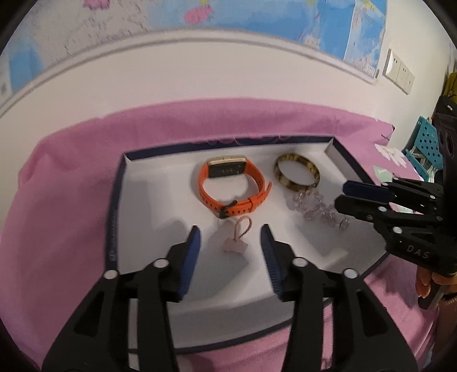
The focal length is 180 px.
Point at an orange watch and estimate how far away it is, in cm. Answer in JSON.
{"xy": [221, 166], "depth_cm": 18.0}
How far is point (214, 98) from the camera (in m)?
0.249
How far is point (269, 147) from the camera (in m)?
0.218
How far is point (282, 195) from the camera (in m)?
0.188
